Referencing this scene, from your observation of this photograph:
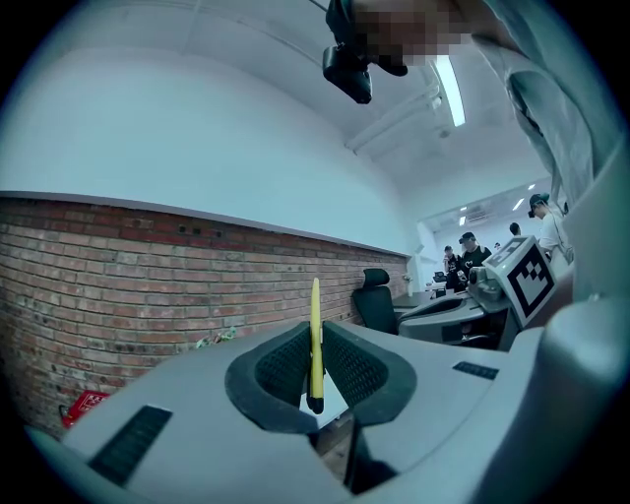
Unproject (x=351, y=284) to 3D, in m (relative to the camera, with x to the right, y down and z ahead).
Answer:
(0.344, 0.344, 1.441)

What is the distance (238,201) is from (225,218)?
0.378 ft

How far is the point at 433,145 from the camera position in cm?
219.5

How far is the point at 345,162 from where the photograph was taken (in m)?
1.691

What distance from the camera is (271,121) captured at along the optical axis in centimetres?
102.3

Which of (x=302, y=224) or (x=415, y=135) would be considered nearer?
(x=302, y=224)

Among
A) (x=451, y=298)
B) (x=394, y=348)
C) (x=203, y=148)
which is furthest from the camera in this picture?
(x=203, y=148)

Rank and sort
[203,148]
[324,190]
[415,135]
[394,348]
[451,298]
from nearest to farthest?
[394,348] → [451,298] → [203,148] → [324,190] → [415,135]

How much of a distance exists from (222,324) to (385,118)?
112.07 inches

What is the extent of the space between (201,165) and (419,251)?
3.645m

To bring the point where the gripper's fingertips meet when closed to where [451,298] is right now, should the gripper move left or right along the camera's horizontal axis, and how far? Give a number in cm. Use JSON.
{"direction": "right", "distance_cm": 18.4}

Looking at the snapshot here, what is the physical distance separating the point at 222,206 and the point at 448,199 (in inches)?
149.49

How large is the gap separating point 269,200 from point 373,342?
3.066 ft

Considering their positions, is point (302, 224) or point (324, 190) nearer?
point (302, 224)

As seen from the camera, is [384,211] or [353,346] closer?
[353,346]

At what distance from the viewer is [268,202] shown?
86.0 cm

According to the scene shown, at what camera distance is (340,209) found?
4.421ft

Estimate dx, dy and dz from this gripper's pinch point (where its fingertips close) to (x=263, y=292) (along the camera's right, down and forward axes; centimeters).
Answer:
(-34.2, 20.7, 75.5)

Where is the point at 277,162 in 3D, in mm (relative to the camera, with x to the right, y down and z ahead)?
(-294, -640, 969)

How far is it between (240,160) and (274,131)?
0.517 m

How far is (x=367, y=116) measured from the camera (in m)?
1.778

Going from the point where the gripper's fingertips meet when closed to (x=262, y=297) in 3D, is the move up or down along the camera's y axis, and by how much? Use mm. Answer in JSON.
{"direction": "down", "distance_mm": 235}

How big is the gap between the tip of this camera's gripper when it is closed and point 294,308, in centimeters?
94.7

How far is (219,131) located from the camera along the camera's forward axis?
2.273 ft

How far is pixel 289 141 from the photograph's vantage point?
1.118 meters

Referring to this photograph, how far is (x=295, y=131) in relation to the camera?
1209mm

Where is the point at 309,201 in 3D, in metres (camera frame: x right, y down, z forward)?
(-0.061, -0.380, 1.104)
